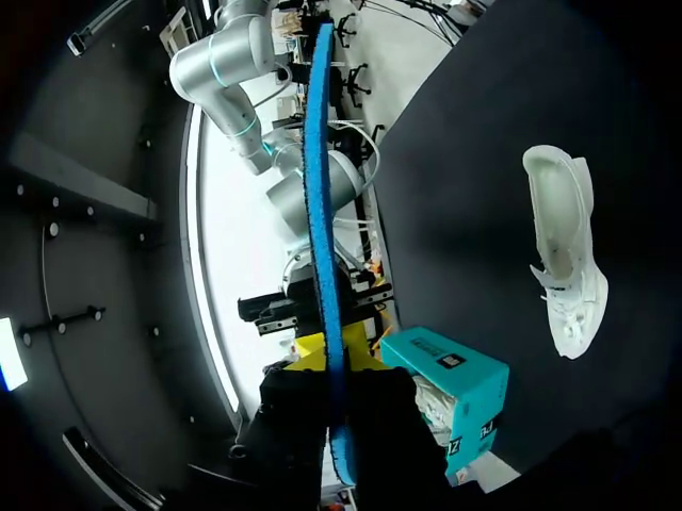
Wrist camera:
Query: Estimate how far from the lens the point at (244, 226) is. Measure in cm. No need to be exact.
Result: About 298 centimeters.
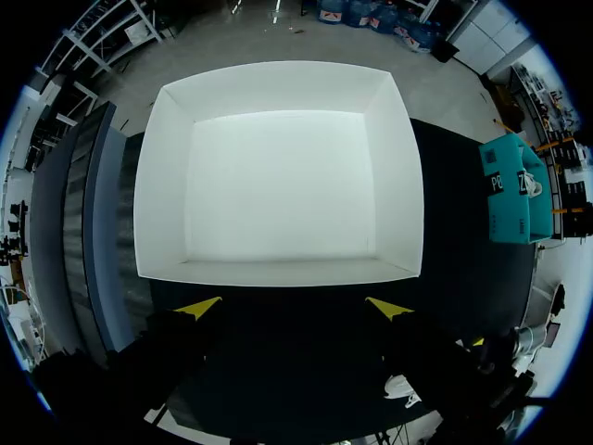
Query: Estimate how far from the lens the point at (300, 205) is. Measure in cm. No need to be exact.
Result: About 35 centimeters.
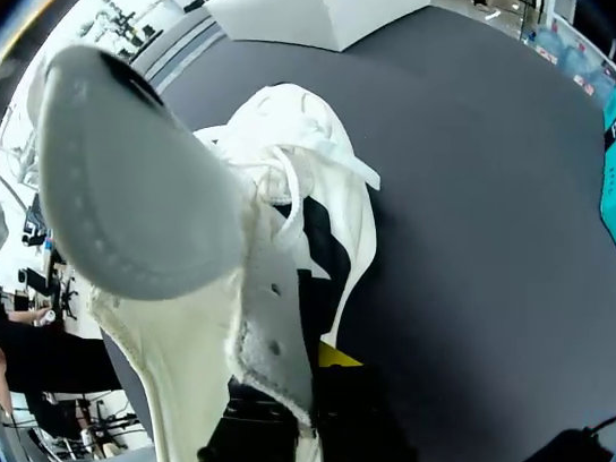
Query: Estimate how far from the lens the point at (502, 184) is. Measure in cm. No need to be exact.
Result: About 17 centimeters.
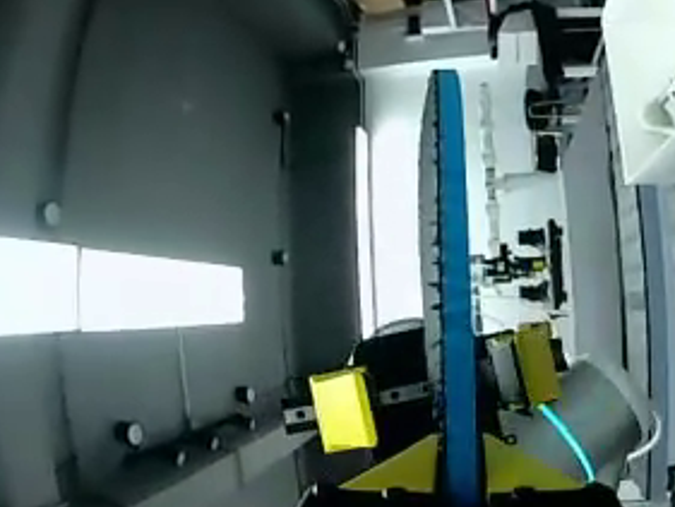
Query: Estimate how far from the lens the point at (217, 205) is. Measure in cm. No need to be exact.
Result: About 404 centimeters.
